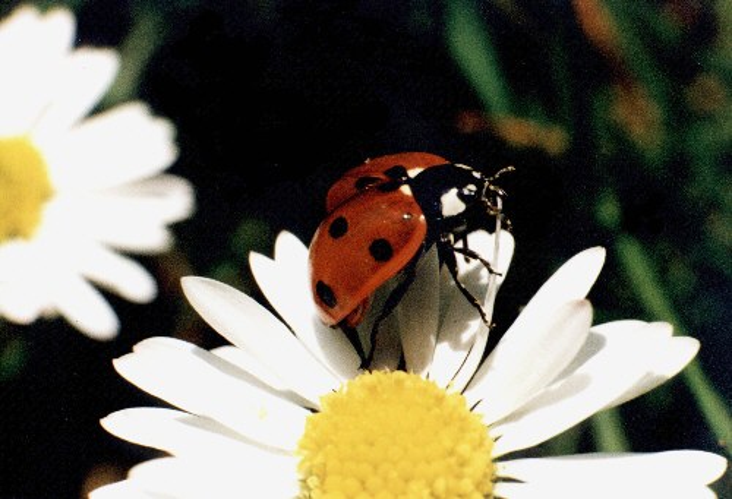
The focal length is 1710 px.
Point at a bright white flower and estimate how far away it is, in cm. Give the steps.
Position in the image: (391, 413)
Edges: (106, 417), (694, 351)
Size in pixels = sqrt((694 - 106)^2 + (417 - 351)^2) = 592 px
Actual size: about 2.0 cm
Depth = focal length * actual size / size in pixels = 1710 * 2.0 / 592 = 5.8 cm
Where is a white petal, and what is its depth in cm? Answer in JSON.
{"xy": [620, 469], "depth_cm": 5.6}
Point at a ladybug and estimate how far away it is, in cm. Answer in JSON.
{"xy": [394, 230], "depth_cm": 5.9}
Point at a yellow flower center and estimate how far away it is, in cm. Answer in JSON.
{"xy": [394, 442], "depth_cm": 5.7}
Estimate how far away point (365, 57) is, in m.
0.071
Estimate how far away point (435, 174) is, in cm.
6.0
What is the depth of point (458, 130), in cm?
7.0
